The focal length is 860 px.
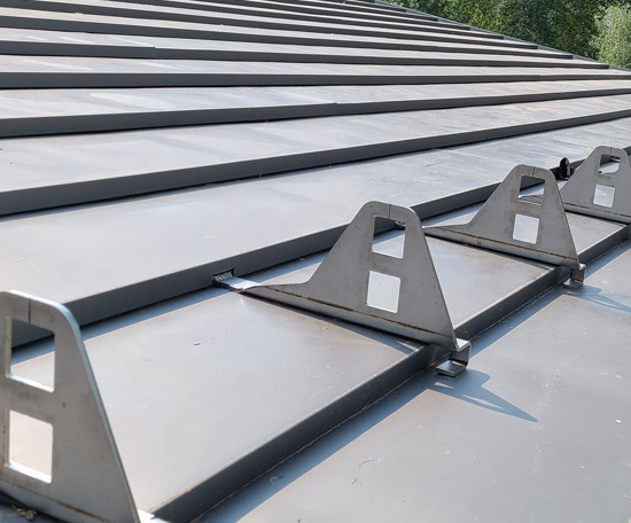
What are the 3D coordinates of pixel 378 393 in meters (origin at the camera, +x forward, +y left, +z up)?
(1.51, -0.11, -0.23)

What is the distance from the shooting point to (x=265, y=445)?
4.00 feet

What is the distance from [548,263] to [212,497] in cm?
153

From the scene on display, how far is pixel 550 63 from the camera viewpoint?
853 cm

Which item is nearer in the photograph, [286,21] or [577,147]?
[577,147]

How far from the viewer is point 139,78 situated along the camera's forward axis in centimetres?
338

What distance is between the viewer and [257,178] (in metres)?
2.67

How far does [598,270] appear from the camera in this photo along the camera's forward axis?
2.63m

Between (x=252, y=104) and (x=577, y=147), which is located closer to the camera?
(x=252, y=104)

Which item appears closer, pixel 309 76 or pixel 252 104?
pixel 252 104

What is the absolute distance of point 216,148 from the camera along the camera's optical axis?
2.73 meters

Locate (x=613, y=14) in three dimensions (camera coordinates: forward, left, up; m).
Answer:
(46.53, -16.01, 13.31)

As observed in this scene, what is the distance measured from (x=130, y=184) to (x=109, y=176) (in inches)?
2.7

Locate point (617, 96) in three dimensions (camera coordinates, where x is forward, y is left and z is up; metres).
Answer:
(7.68, -2.68, 1.46)

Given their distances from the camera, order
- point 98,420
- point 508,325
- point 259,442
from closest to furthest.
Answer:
1. point 98,420
2. point 259,442
3. point 508,325

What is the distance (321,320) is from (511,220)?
934 mm

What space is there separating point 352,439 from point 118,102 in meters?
1.95

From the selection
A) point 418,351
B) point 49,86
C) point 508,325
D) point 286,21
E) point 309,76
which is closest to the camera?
point 418,351

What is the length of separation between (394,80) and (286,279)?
3.30 metres

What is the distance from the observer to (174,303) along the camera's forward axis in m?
1.70

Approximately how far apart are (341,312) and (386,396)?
0.82ft

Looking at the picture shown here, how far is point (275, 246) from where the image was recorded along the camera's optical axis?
202 centimetres

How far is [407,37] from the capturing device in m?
7.19
